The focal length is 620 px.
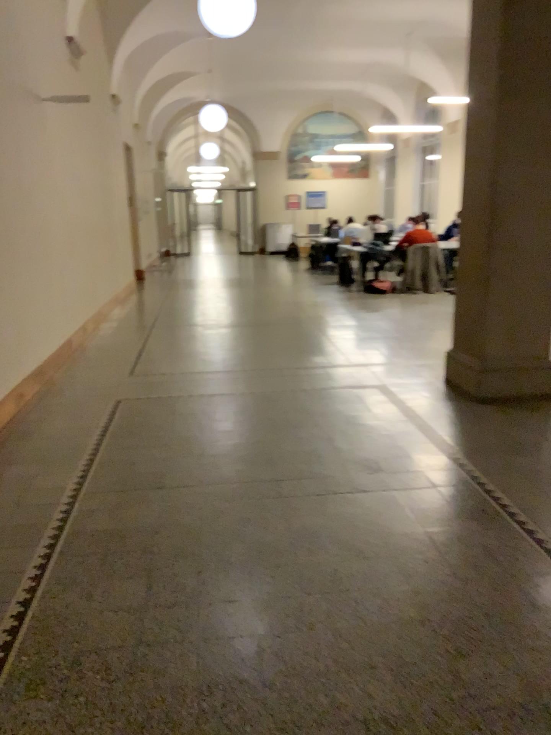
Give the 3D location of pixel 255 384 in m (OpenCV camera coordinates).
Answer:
(-0.15, 0.20, 4.96)

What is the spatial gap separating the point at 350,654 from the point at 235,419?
2348mm

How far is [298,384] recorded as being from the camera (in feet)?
16.2

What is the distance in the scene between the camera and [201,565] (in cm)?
248

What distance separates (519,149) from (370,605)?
11.0ft

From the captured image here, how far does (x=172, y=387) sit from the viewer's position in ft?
16.1

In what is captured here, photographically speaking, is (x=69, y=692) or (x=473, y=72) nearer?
(x=69, y=692)

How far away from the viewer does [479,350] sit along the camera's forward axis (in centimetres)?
449

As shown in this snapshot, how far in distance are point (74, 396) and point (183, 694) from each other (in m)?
3.26

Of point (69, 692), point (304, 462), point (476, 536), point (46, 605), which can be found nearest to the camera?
point (69, 692)

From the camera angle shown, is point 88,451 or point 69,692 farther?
point 88,451

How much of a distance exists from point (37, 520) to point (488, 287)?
10.8ft

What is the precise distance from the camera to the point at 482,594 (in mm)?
2275

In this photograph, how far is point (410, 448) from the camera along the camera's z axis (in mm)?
3646

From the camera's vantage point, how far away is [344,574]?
2.41 meters

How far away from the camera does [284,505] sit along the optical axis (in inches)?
117

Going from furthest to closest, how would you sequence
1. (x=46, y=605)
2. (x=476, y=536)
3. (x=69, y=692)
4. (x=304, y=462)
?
1. (x=304, y=462)
2. (x=476, y=536)
3. (x=46, y=605)
4. (x=69, y=692)

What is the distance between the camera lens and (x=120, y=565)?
2490 millimetres

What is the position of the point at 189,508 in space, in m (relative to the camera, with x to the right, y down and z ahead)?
(-0.41, 0.72, 2.96)

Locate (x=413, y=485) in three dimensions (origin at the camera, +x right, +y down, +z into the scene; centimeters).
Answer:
(72, 65, 317)

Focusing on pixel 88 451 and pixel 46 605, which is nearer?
pixel 46 605

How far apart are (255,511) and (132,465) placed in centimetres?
91

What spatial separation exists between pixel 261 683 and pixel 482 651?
28.3 inches
